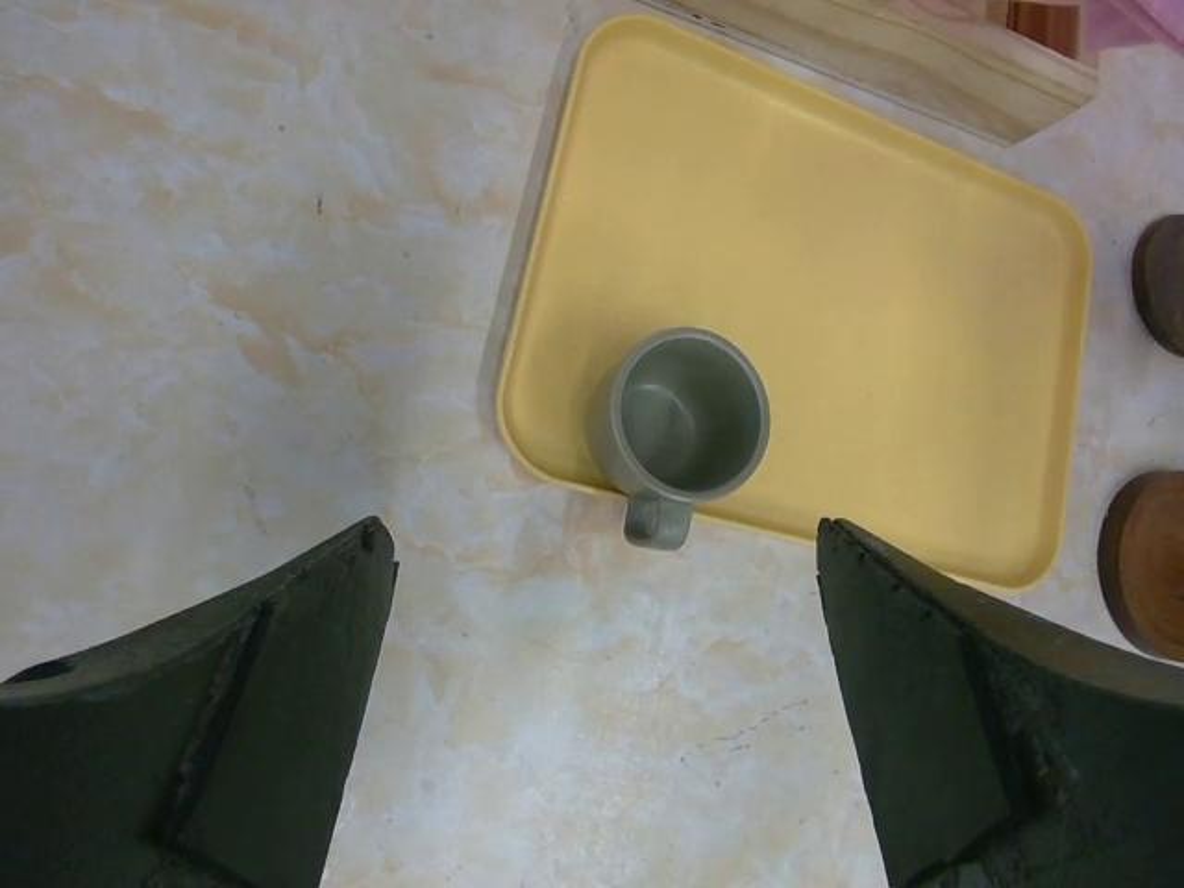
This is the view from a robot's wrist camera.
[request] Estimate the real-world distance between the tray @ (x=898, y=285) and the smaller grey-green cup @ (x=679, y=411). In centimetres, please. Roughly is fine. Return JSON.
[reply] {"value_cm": 15}
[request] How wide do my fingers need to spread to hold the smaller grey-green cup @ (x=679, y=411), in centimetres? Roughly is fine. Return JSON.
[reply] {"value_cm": 7}
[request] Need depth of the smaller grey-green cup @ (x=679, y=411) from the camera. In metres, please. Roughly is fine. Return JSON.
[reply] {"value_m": 0.32}
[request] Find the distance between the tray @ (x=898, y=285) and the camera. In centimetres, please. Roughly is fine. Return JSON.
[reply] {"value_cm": 37}
